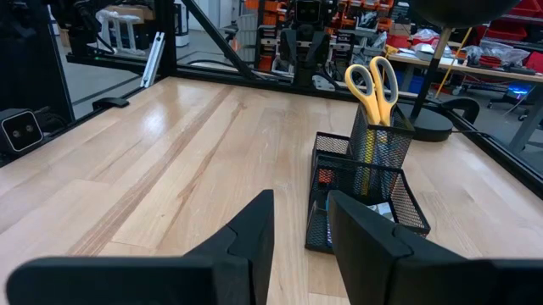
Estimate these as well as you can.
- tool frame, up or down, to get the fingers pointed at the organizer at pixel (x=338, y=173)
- Go down.
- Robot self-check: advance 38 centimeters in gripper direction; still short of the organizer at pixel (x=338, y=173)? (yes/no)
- No
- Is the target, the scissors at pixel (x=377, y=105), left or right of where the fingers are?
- Confirmed: right.
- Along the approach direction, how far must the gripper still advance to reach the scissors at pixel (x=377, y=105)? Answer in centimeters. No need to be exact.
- 22 centimeters in the pointing direction.
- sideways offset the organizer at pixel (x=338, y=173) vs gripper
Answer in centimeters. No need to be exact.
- Around 7 centimeters right.
